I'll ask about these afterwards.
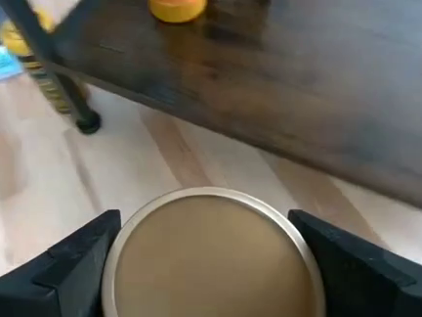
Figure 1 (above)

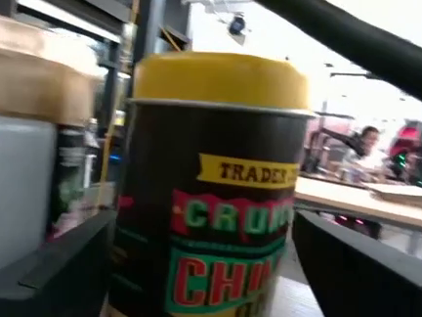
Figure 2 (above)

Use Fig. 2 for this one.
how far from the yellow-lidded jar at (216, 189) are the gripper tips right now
The Euclidean distance from the gripper fingertips to the yellow-lidded jar at (216, 189) is 3.8cm.
